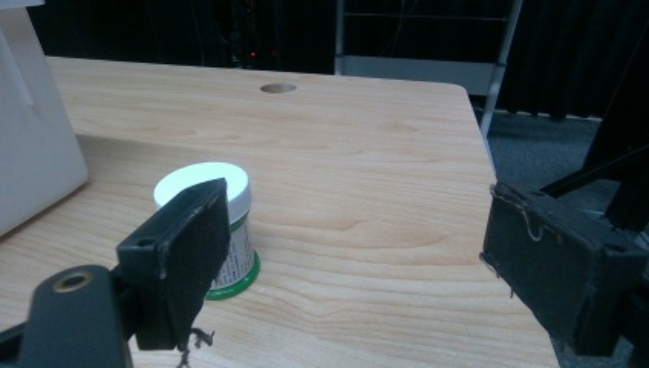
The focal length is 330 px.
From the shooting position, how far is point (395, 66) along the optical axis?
4.462 feet

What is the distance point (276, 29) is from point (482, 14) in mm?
1119

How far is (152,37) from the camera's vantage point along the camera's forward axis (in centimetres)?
175.9

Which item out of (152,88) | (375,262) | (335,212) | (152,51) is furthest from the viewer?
(152,51)

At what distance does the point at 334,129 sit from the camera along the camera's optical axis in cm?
33.0

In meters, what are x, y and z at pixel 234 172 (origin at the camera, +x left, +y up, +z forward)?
(0.041, 0.006, 0.156)

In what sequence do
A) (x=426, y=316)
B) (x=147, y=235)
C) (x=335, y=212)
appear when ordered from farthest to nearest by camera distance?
(x=335, y=212), (x=426, y=316), (x=147, y=235)

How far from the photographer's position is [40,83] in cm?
19.5

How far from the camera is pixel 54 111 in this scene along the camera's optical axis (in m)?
0.20

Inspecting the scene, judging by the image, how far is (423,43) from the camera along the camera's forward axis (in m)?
1.83

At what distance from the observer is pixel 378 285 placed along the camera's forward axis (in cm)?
16.5

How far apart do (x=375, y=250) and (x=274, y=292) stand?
0.06m

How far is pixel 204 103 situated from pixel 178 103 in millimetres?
31

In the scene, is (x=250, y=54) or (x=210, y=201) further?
(x=250, y=54)

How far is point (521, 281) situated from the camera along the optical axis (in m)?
0.08

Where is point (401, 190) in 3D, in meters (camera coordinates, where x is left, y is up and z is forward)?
(-0.056, -0.004, 0.237)

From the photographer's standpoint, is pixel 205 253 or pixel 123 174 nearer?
pixel 205 253

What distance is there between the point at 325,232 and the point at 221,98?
28.1 cm

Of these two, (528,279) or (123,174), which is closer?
(528,279)

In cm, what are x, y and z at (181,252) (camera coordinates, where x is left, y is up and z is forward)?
(3.0, -1.4, 7.0)

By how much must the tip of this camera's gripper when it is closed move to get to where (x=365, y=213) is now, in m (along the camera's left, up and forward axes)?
(-0.018, -0.010, 0.103)

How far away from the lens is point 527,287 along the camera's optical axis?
0.08m

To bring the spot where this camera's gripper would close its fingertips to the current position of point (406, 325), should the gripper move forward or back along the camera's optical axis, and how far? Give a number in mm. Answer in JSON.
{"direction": "forward", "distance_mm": 34}

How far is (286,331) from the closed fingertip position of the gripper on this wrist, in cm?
6.8

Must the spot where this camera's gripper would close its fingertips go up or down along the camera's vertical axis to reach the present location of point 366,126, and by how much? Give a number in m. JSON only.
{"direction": "up", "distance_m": 0.067}

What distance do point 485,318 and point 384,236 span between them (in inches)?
2.62

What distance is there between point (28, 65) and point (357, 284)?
0.22 metres
